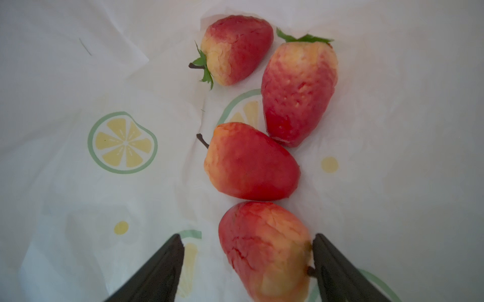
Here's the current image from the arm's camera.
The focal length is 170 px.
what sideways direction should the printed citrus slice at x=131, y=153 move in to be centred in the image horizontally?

right

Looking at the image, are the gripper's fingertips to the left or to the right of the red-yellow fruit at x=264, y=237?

left

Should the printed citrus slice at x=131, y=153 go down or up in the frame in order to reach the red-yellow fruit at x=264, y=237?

down

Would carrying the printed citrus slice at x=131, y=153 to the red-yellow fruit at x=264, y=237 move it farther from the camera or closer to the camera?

closer

